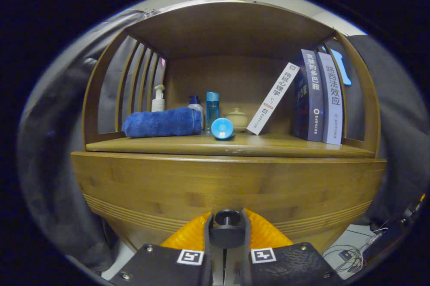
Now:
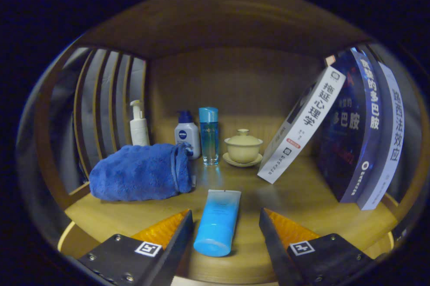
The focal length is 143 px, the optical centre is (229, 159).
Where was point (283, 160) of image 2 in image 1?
[262, 116]
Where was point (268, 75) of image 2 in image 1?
[254, 75]
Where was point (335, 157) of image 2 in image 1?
[301, 118]
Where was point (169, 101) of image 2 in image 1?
[181, 91]
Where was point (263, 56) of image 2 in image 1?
[251, 62]
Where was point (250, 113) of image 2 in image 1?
[241, 100]
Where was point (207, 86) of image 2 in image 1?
[211, 81]
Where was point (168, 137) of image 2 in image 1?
hidden
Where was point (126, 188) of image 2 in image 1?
[158, 122]
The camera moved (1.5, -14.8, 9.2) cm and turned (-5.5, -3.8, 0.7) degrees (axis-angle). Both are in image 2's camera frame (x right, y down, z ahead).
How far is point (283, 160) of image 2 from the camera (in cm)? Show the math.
Same point in image 1: (262, 116)
Lens distortion: too large to triangulate
Depth ≈ 20.7 cm
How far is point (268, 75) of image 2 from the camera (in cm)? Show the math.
Same point in image 1: (254, 75)
Lens distortion: too large to triangulate
Depth ≈ 29.6 cm
